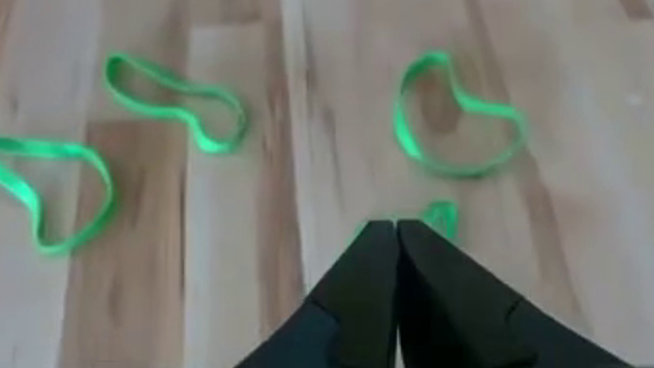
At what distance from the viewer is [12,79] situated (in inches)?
11.06

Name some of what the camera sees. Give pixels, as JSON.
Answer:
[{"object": "green scrap", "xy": [440, 215]}]

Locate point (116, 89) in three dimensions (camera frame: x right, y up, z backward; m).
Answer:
(-0.093, 0.042, -0.275)

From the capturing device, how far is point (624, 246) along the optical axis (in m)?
0.232

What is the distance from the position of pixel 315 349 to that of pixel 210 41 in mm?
245

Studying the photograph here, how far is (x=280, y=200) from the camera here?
24.7cm

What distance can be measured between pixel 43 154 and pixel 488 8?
0.210m

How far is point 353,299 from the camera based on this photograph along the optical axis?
0.244ft

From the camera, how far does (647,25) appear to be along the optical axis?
0.283 meters

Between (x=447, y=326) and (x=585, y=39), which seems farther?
(x=585, y=39)

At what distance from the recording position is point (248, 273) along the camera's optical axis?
0.234 meters

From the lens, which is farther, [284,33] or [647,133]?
[284,33]

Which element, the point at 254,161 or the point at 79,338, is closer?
the point at 79,338

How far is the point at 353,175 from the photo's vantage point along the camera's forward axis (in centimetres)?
25.1

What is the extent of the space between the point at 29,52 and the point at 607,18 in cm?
27.2

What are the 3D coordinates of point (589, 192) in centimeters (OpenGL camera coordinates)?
(10.4, -0.3, -24.3)

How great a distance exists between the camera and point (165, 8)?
11.76 inches
